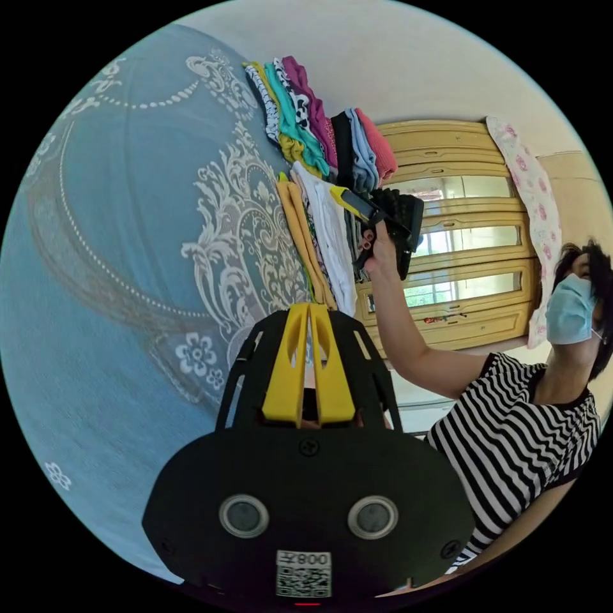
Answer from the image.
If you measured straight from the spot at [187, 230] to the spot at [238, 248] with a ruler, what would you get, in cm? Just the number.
6.7
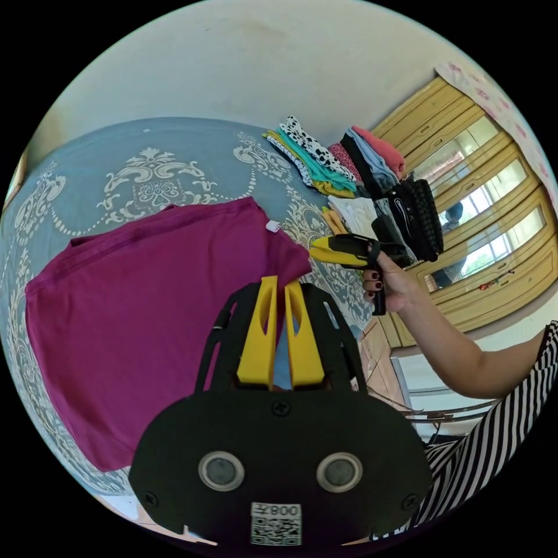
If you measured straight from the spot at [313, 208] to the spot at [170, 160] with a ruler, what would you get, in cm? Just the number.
42.4
